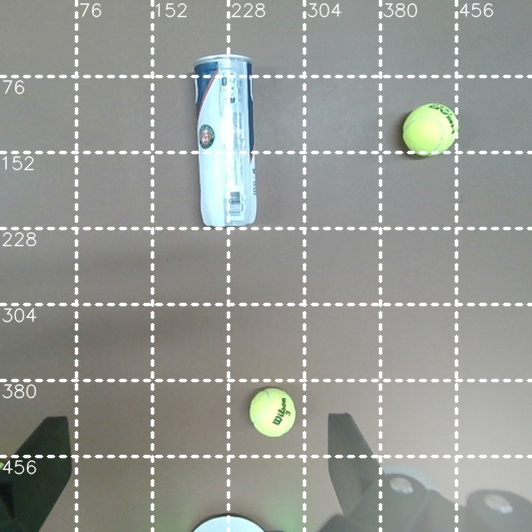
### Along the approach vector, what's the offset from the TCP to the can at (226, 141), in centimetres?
40.2

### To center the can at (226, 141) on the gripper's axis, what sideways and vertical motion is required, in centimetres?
1.2 to the right, 16.4 up

